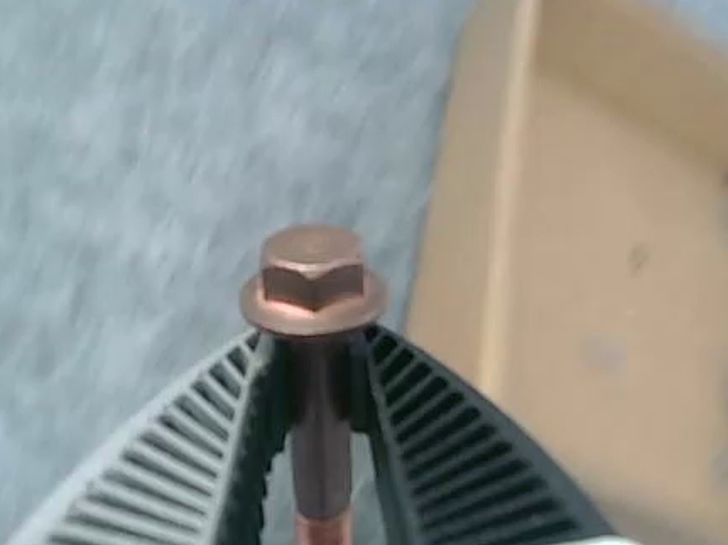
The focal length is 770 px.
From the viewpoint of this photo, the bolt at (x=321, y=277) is 4.3 inches away.
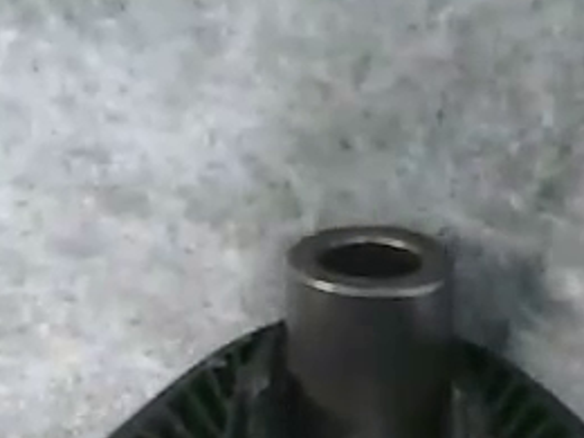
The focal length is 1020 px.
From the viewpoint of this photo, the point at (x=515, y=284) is 4.7 inches away.
